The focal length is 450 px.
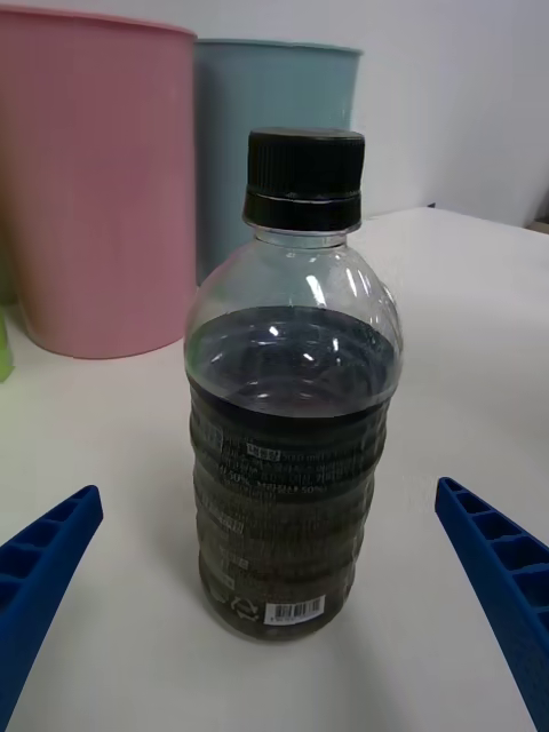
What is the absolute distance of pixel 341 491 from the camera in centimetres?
13.8

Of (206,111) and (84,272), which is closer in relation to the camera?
(84,272)

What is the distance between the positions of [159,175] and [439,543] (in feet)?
0.947

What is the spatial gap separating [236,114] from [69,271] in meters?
0.188

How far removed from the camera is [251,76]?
351mm

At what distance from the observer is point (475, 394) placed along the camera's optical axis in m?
0.341

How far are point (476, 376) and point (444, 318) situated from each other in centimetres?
10.9

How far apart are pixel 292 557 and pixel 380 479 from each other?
12.5 centimetres

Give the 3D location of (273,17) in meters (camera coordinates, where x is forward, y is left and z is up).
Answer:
(0.492, -0.001, 0.388)

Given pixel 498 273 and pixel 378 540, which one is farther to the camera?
pixel 498 273

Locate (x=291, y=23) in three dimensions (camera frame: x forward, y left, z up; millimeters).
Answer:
(509, -21, 395)

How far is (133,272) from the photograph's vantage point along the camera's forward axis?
332 millimetres

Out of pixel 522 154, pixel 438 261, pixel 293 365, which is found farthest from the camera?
pixel 522 154

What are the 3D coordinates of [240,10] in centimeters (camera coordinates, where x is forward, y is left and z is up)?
(46.4, 3.3, 37.3)

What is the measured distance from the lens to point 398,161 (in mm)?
768

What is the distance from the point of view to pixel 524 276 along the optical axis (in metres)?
0.572

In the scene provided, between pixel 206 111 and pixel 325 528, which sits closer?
pixel 325 528

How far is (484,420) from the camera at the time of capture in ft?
1.027

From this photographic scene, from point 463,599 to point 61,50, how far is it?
0.349 meters

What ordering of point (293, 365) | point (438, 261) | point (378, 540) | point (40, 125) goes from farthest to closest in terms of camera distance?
point (438, 261), point (40, 125), point (378, 540), point (293, 365)

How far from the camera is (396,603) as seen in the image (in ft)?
0.646

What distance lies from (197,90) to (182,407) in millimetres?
267

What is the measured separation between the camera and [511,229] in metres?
0.773
